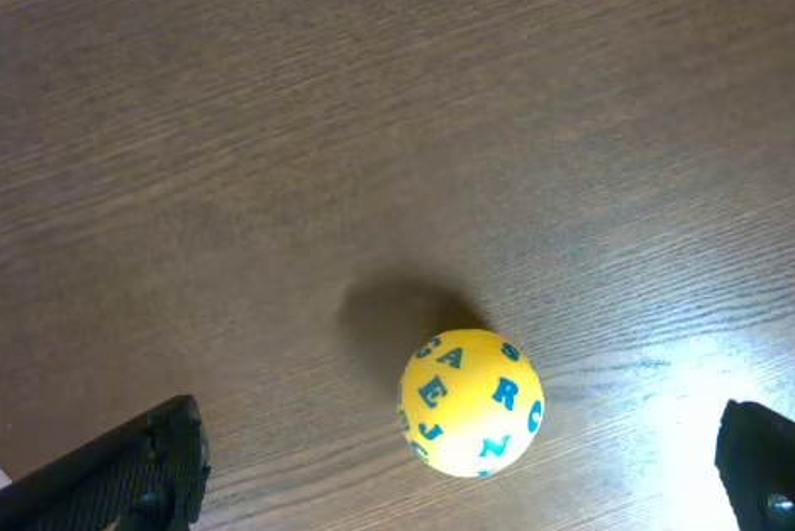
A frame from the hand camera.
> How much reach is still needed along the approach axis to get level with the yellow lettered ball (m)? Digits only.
0.105
